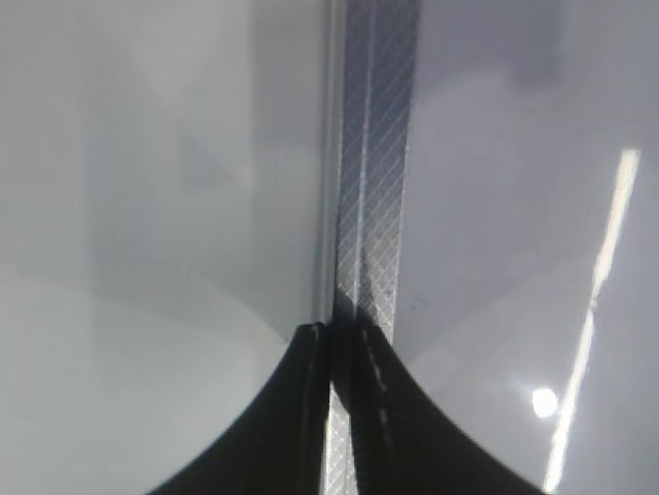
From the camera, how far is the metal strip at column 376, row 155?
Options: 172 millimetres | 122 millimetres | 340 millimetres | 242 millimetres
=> 122 millimetres
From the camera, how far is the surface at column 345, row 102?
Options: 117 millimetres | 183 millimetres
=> 117 millimetres
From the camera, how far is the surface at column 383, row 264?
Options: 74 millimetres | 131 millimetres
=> 131 millimetres
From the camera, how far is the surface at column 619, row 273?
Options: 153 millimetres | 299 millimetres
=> 153 millimetres
